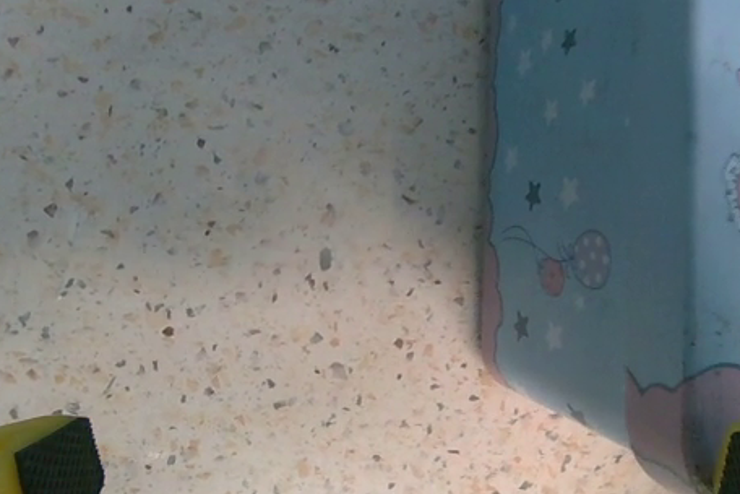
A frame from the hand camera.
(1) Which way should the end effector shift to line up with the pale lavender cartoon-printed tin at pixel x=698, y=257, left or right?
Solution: Looks like right.
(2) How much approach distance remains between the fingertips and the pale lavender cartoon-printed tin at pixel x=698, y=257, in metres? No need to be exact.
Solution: About 0.02 m, forward only.
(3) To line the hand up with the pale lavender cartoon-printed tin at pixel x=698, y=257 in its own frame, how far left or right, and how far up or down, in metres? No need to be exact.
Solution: Move 0.05 m to the right and 0.02 m up.
